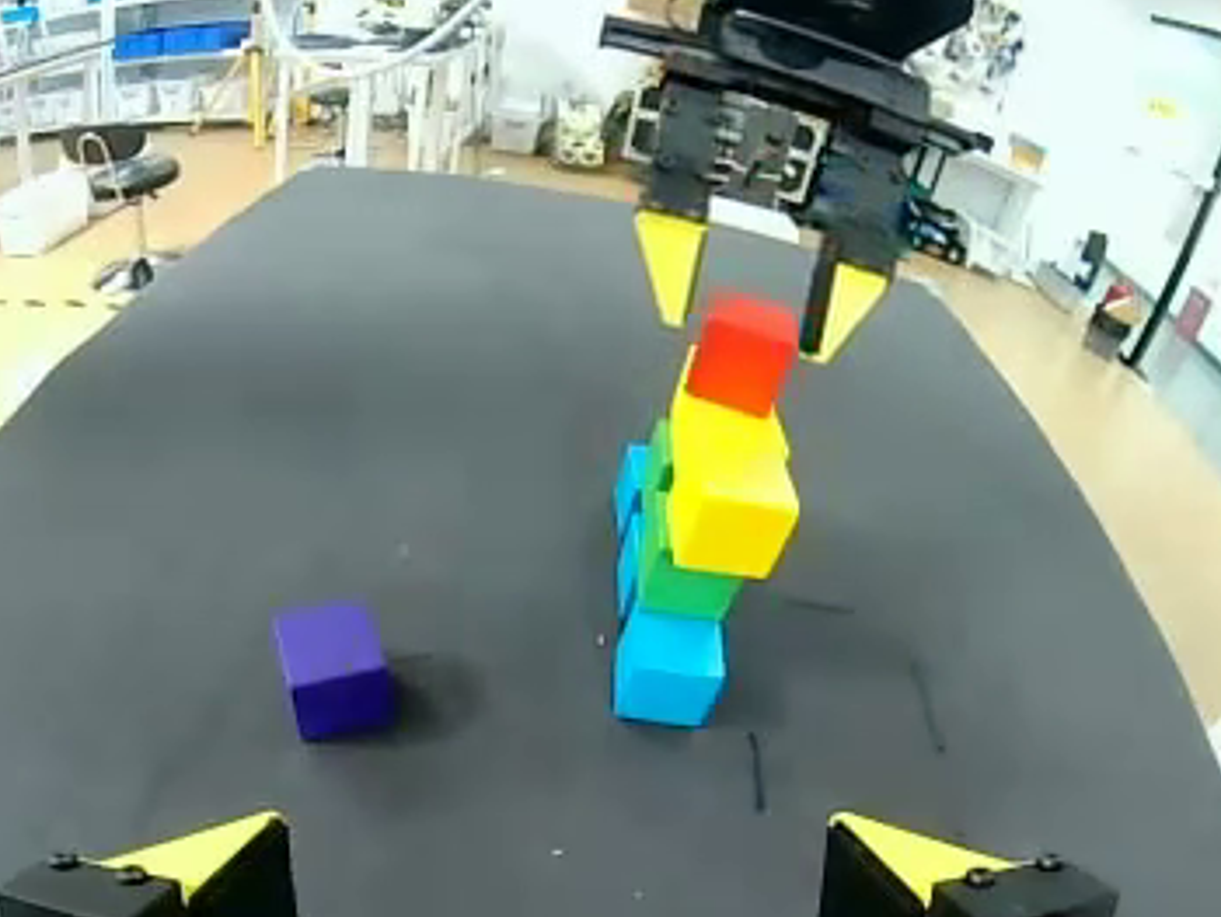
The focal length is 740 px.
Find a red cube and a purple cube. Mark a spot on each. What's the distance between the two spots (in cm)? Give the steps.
Red cube: pixel (744, 357), depth ≈ 22.6 cm
Purple cube: pixel (326, 643), depth ≈ 21.4 cm
Difference in the image plane ≈ 15.8 cm
Depth difference = 22.6 - 21.4 = 1.2 cm
Straight-line distance = √(difference in the image plane² + depth difference²) = √(15.8² + 1.2²) = 15.8 cm
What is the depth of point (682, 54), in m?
0.196
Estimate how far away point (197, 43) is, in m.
2.903
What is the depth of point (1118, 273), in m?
3.737
